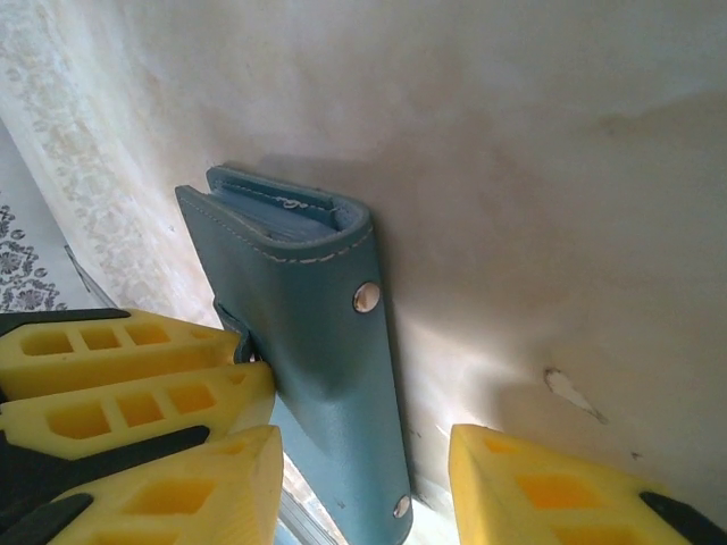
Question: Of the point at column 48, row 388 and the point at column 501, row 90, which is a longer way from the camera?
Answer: The point at column 48, row 388.

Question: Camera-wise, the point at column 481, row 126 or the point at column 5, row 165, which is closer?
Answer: The point at column 481, row 126.

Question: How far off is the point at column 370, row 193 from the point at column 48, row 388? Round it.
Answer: 9 centimetres.

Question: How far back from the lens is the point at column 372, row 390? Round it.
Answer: 10 centimetres.

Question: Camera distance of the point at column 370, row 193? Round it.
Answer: 9 centimetres.

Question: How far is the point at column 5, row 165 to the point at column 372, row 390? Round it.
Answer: 61 centimetres.

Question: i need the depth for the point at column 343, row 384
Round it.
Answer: 10 centimetres.

